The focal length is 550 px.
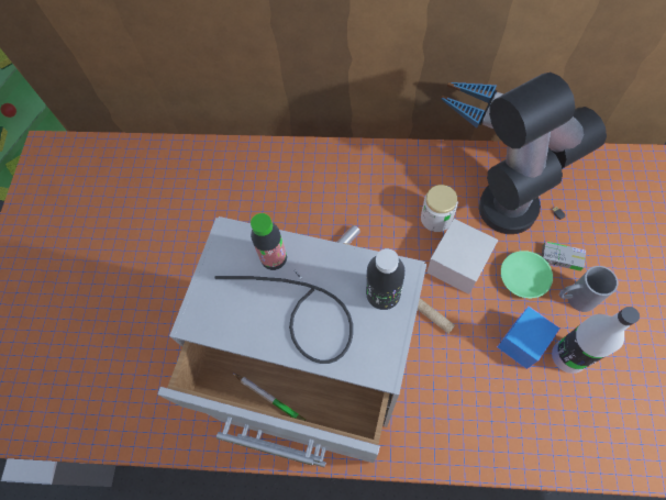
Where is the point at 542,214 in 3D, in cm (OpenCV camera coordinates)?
(51.8, -8.7, 134.8)

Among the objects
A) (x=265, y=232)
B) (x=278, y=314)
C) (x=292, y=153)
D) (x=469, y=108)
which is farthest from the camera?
(x=292, y=153)

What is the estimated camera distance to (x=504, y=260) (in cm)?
127.2

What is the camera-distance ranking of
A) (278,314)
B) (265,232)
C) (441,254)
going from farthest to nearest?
(441,254), (278,314), (265,232)

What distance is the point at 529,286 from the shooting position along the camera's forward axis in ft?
4.163

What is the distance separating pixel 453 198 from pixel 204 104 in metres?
0.781

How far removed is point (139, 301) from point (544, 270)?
3.144ft

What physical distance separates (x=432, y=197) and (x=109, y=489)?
164.2 centimetres

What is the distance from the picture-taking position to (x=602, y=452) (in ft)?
3.670

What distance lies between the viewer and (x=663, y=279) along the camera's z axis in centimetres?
126.4

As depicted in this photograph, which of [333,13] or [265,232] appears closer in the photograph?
[265,232]

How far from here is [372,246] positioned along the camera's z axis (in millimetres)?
1334

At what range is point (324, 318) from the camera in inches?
33.16

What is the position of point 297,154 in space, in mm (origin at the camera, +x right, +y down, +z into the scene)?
(-95, -255, 1455)

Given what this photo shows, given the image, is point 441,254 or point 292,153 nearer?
point 441,254

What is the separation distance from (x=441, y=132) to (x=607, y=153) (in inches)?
17.92

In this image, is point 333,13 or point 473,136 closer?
point 333,13

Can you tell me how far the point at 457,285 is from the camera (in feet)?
4.139

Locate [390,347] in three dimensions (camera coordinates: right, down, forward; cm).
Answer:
(8.7, 14.7, 81.8)

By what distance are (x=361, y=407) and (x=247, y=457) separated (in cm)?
37.0

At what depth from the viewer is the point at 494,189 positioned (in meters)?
1.246

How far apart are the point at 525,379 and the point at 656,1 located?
86.1 centimetres

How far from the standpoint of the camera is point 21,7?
1289 mm
